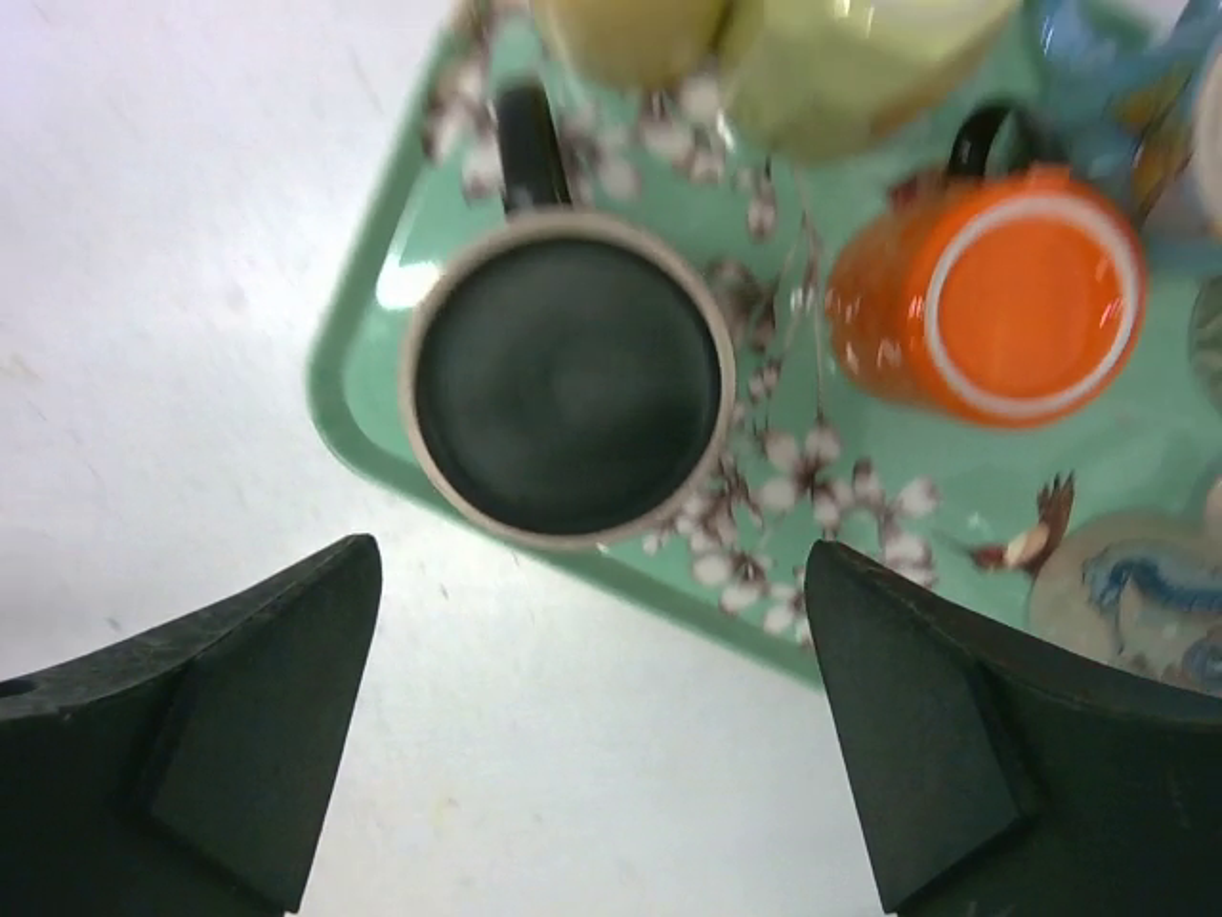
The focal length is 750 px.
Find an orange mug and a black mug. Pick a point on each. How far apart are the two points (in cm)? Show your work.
Orange mug: at (991, 285), depth ≈ 24.2 cm
Black mug: at (571, 390), depth ≈ 22.4 cm
Difference in the image plane ≈ 14.0 cm
Depth difference = 24.2 − 22.4 = 1.8 cm
Straight-line distance = √(difference in the image plane² + depth difference²) = √(14.0² + 1.8²) = 14.1 cm
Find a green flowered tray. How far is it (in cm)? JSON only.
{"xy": [363, 363], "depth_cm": 33.5}
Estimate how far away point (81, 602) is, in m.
0.364
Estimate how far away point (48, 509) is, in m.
0.354
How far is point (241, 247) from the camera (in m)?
0.328
